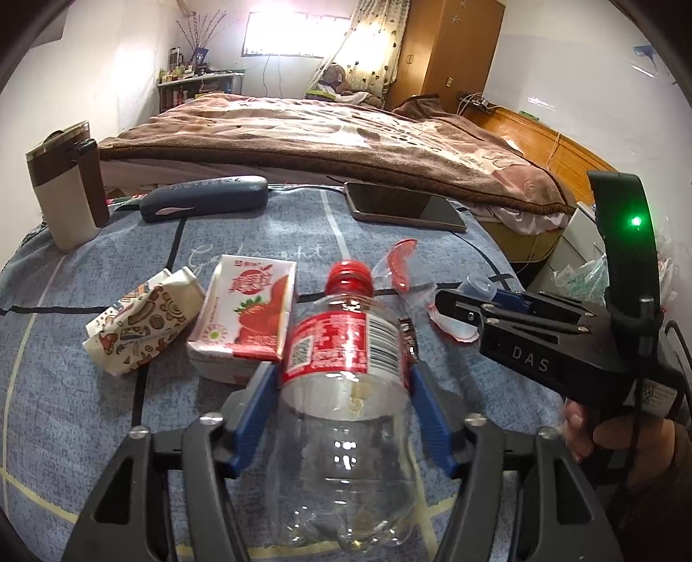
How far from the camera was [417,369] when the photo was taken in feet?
0.351

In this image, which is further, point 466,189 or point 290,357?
point 466,189

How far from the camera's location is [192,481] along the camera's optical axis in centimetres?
4.7

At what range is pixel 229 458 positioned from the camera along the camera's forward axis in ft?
0.206

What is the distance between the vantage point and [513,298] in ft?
0.545

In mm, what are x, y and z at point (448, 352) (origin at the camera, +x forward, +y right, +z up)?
(180, 77, -39)

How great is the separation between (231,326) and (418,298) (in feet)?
0.478

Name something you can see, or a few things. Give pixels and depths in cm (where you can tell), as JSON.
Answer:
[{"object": "blue-grey table", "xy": [65, 410]}, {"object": "crumpled patterned carton", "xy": [142, 320], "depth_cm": 11.5}, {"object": "empty clear plastic bottle", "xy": [346, 415]}, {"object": "strawberry milk carton", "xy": [247, 320], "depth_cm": 13.3}]

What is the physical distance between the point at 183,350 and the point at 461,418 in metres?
0.156

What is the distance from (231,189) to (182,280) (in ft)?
0.534

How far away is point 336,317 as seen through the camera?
11.6 centimetres

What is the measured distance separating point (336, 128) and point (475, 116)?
1.490 m

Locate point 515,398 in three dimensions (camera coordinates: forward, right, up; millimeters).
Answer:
(159, 130, -75)

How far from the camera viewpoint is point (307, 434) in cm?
8.3

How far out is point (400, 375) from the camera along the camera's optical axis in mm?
105

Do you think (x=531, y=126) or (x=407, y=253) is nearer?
(x=407, y=253)

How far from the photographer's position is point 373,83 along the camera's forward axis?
1968 millimetres

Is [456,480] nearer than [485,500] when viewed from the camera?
No
